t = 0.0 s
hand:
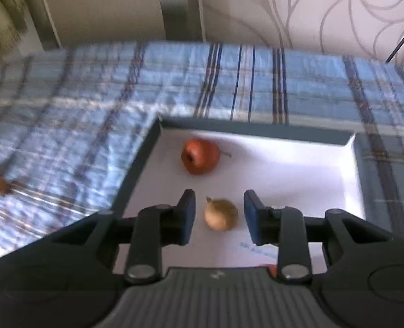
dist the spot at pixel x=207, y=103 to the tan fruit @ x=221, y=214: 154 mm
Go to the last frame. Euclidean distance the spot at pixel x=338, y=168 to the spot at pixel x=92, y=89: 324 mm
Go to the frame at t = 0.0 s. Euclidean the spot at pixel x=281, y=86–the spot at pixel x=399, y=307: 295 mm
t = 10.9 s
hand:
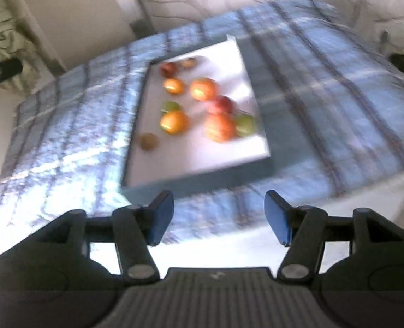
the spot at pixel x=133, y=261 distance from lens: 64 mm
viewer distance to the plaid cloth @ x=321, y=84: 342 mm
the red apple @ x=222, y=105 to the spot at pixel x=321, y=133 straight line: 133 mm
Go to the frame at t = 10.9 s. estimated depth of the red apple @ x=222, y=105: 340 mm
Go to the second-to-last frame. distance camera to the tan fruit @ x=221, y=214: 184 mm
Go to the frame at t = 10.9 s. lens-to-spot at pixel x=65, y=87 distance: 635 mm
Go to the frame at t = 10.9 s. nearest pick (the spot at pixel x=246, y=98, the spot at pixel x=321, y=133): The spot at pixel x=321, y=133
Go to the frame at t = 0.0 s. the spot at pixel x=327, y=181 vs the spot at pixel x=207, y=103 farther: The spot at pixel x=207, y=103
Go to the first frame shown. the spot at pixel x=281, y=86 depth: 299 mm
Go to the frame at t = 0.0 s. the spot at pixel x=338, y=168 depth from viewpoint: 202 mm
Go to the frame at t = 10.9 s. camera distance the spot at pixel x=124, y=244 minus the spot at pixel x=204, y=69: -386 mm
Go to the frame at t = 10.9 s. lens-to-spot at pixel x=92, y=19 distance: 641 mm
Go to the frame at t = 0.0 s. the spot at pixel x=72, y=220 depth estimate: 217 mm
